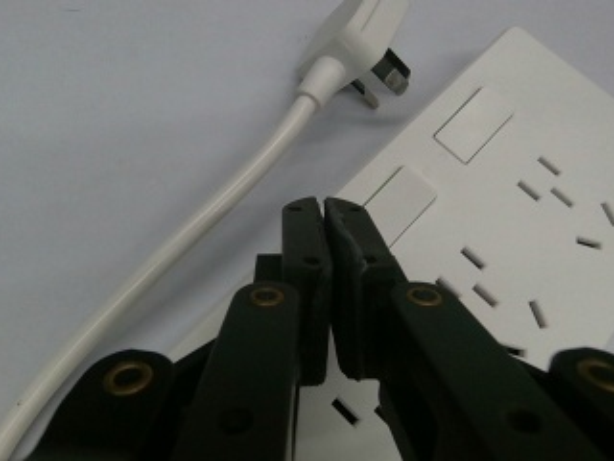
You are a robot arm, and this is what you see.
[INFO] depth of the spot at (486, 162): 133 mm
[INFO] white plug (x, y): (355, 37)
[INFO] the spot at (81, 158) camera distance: 143 mm
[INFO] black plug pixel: black plug not found
